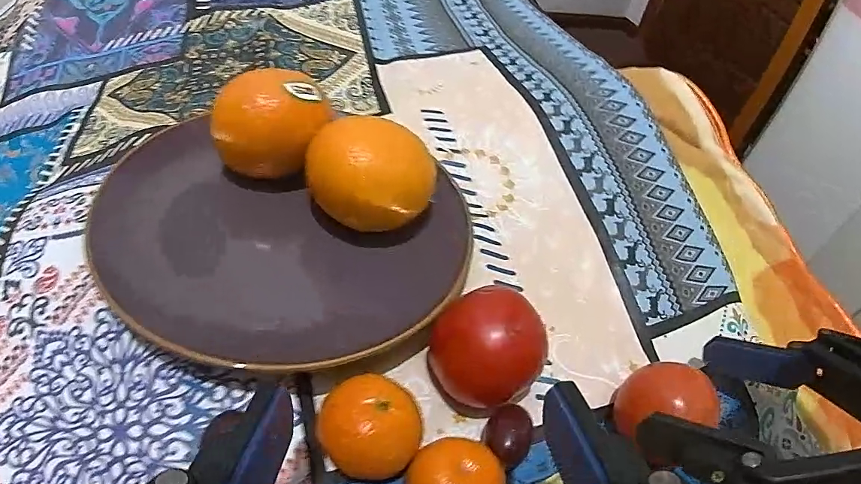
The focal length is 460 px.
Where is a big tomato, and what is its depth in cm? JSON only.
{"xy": [487, 346], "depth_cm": 16.6}
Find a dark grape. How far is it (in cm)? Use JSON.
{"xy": [510, 433], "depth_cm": 16.5}
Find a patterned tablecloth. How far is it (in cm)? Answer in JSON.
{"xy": [44, 388], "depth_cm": 14.5}
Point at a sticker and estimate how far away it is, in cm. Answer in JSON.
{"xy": [303, 92], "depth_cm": 22.1}
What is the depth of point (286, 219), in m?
0.225
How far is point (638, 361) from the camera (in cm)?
20.6
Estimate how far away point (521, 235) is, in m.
0.244
